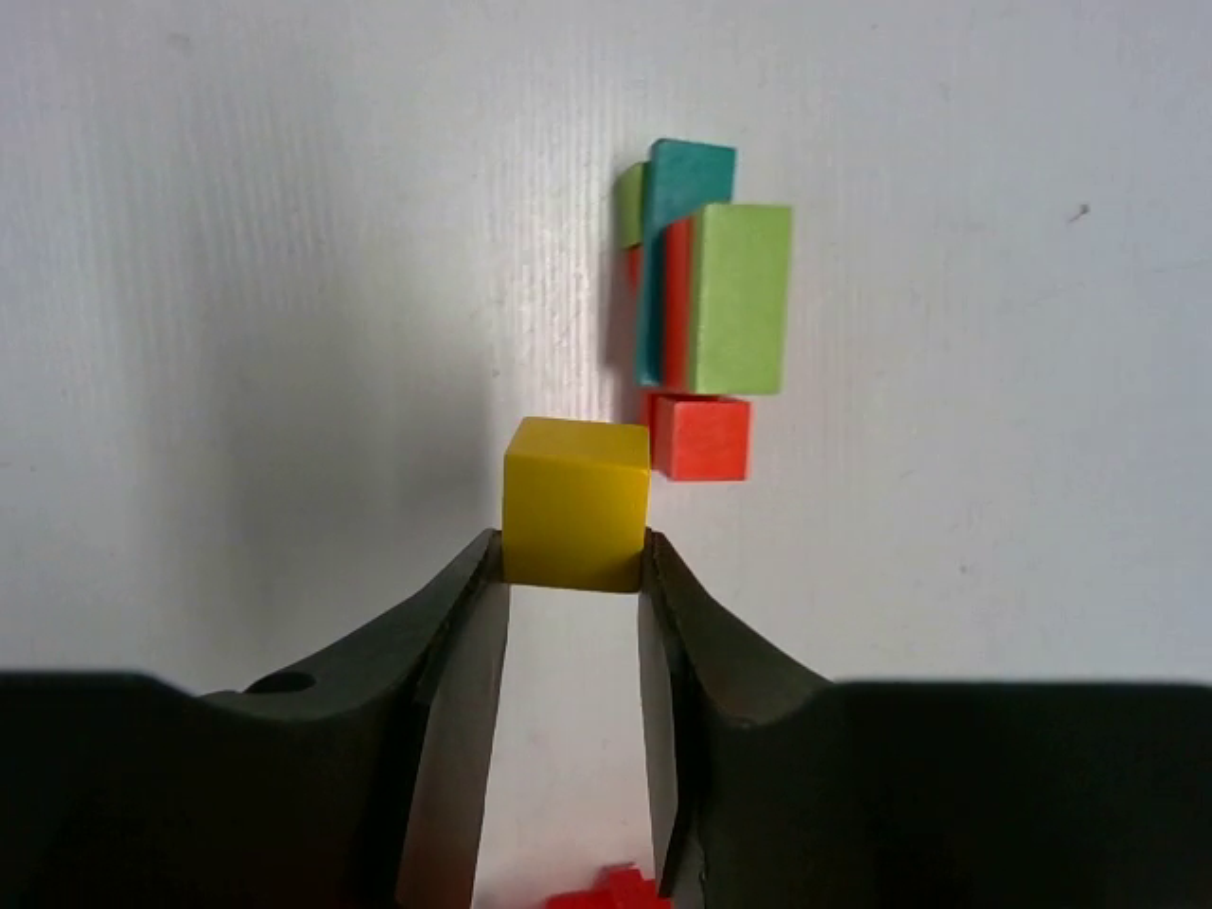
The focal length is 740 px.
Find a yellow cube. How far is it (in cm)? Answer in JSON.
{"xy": [574, 519], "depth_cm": 13.0}
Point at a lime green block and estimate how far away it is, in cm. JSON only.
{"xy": [743, 241], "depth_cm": 19.5}
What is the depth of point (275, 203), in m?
0.24
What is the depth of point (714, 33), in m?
0.25
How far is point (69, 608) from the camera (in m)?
0.25
